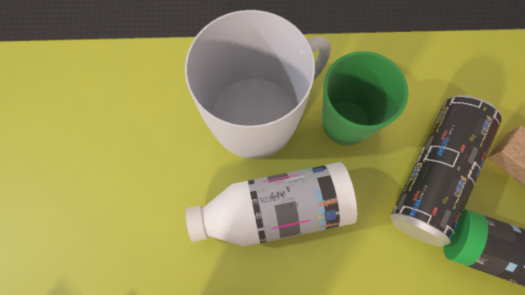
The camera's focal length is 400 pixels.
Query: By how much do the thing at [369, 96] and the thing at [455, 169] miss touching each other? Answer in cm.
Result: 4.5
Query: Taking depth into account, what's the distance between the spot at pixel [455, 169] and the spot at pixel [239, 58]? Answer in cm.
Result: 21.6
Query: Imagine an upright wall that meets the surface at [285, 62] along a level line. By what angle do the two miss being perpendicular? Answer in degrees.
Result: 87
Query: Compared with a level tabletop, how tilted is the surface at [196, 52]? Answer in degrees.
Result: 90
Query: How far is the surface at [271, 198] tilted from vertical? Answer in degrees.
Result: 81
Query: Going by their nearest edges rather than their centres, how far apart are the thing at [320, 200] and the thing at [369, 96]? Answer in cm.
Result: 2.3
